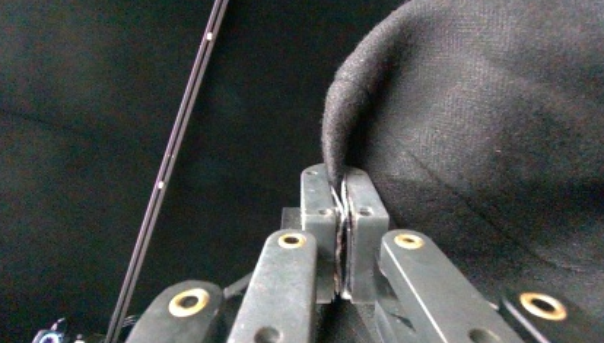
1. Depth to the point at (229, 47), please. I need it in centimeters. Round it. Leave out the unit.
107
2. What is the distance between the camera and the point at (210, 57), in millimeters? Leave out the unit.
1061
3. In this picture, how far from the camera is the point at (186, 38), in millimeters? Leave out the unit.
1015
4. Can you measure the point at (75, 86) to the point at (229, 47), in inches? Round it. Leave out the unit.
19
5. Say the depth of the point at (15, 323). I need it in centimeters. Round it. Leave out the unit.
107
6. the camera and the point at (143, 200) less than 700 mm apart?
nope
